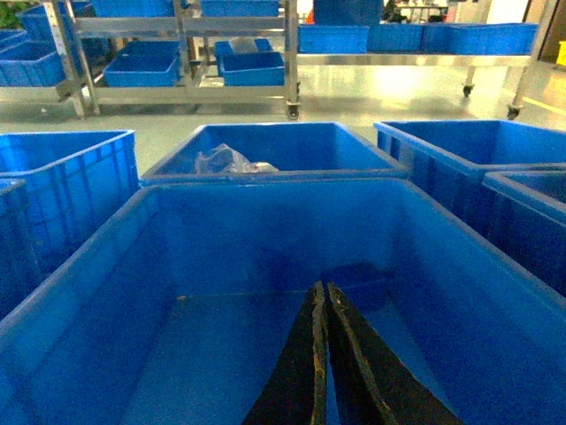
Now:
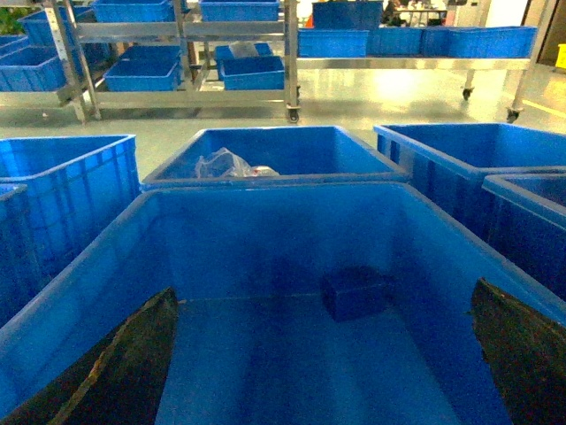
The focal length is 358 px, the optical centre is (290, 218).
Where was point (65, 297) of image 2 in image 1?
[63, 292]
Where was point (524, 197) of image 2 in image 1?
[525, 193]
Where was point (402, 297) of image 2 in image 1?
[402, 293]
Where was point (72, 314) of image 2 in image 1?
[70, 309]
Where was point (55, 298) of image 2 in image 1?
[53, 293]
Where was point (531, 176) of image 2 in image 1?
[532, 173]
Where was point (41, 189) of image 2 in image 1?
[39, 184]
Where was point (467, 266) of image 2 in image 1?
[467, 263]
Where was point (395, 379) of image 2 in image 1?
hidden
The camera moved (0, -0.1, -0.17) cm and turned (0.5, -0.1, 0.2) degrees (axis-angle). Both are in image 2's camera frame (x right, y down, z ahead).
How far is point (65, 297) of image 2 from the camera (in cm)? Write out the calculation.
Match in image 1: (63, 292)
Lens distortion: small
With the camera's turn undone = (63, 292) rotated by (-0.5, 0.1, -0.2) degrees = (64, 296)
Parallax in x = 64 - 65 = -1 px, too small to triangulate
Estimated depth ≈ 23.4 cm
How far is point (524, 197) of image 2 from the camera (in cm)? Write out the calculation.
Match in image 1: (525, 193)
Lens distortion: small
With the camera's turn undone = (525, 193) rotated by (-0.5, 0.1, -0.2) degrees = (526, 195)
Parallax in x = 526 - 524 = 2 px, too small to triangulate
Estimated depth ≈ 37.9 cm
